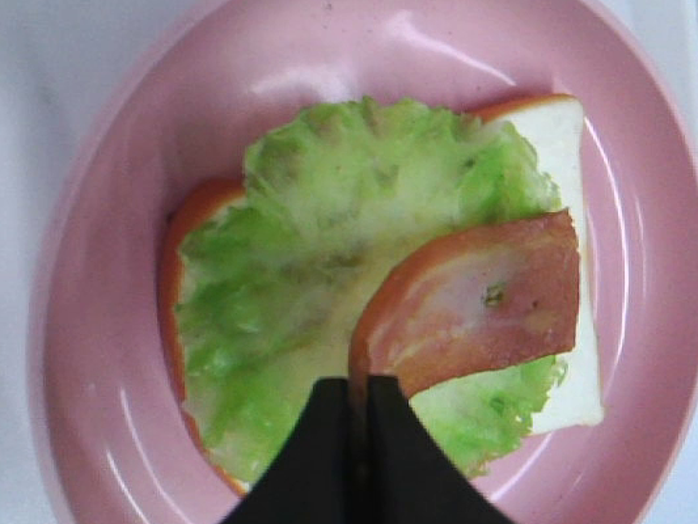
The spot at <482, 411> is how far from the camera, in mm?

That's 190 mm.

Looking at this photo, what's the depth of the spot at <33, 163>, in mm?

Approximately 157 mm.

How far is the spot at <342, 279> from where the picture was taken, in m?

It's about 0.156 m away.

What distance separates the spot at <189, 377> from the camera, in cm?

Its depth is about 15.5 cm.

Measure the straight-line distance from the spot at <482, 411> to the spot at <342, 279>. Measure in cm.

Best guess: 6.6 cm.

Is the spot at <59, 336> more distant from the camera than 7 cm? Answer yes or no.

yes

